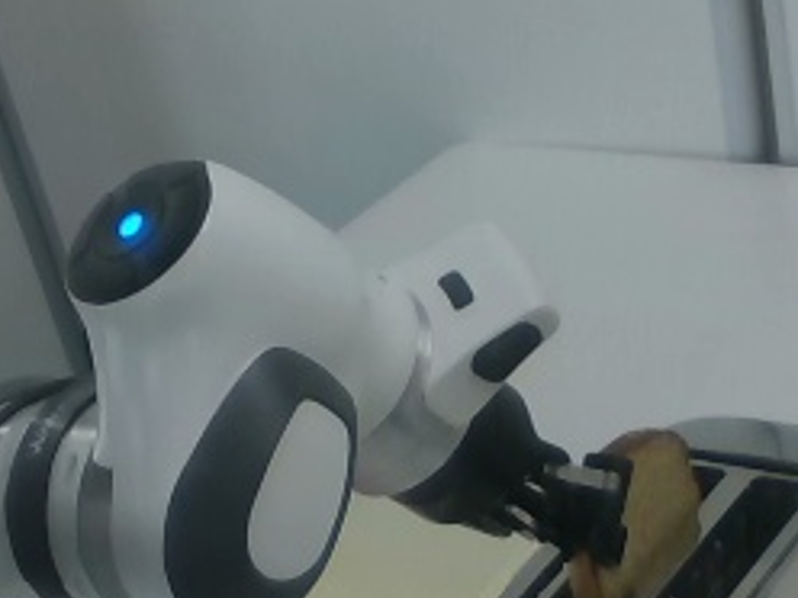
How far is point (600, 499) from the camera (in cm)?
90.1
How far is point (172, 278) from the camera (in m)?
0.719
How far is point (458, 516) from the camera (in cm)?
88.9
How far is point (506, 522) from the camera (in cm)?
95.3
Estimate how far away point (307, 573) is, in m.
0.758
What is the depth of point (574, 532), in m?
0.954
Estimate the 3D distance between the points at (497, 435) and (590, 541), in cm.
12.8
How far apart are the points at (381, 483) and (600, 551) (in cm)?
17.9
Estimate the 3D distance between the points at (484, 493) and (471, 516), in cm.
1.6
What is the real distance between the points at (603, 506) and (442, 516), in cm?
7.5
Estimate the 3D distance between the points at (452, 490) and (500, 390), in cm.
5.1
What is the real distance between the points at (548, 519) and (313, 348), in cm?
21.0
